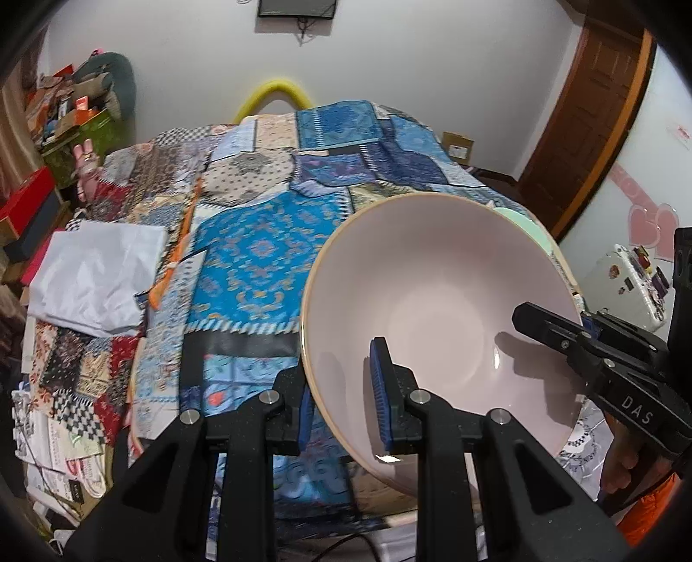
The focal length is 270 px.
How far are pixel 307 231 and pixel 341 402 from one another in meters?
0.31

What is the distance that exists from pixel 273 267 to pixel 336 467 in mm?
236

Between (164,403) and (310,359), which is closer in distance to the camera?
(310,359)

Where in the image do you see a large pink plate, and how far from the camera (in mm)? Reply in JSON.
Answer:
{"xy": [437, 320], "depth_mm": 143}

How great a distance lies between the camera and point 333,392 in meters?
0.09

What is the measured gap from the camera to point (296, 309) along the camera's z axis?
291 mm

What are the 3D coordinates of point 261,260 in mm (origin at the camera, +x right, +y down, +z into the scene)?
(-109, -24, 326)

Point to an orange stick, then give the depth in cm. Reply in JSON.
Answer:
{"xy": [173, 264], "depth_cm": 36.1}

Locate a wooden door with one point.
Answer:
(593,126)

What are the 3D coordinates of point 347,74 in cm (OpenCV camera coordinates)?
(0.3, -114.5, 116.0)

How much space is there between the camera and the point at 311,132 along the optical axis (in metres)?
0.70

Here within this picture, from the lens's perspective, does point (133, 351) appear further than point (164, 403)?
Yes

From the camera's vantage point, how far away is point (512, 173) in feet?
6.47

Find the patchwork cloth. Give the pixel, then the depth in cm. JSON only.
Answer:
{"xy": [268, 260], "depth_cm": 32.9}

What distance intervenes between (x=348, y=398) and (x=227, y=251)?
0.28 meters

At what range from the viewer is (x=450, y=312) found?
145 millimetres

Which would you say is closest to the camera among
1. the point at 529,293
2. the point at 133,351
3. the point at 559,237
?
the point at 529,293

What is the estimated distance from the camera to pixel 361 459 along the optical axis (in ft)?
0.24

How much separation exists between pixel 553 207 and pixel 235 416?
2332mm

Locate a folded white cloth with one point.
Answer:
(95, 277)

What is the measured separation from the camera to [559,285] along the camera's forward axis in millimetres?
118

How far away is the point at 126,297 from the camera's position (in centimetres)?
40.2
